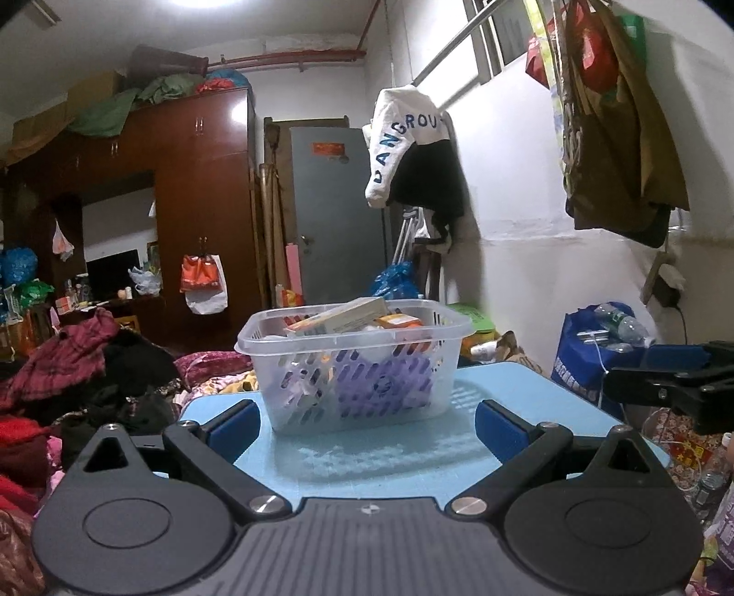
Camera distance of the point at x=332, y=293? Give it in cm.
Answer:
Its depth is about 291cm.
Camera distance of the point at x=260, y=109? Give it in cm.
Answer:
Its depth is about 263cm.
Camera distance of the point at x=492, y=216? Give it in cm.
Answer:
Its depth is about 130cm.
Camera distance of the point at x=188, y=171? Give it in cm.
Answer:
Its depth is about 216cm.
